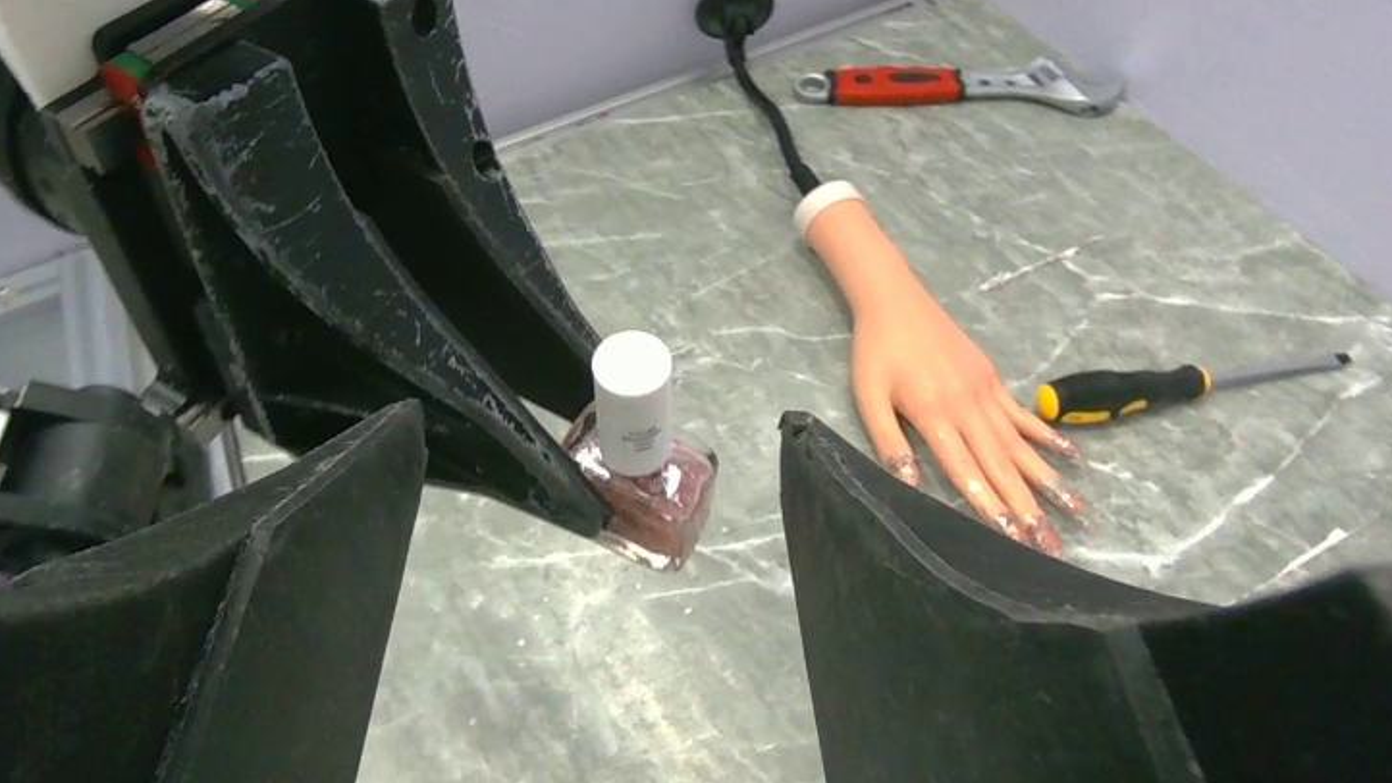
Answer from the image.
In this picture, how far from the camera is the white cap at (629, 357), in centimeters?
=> About 16.3cm.
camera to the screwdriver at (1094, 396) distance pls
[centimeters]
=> About 47.9cm.
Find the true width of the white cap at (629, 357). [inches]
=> About 0.6in.
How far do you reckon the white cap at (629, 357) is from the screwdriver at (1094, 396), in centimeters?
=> About 41.6cm.
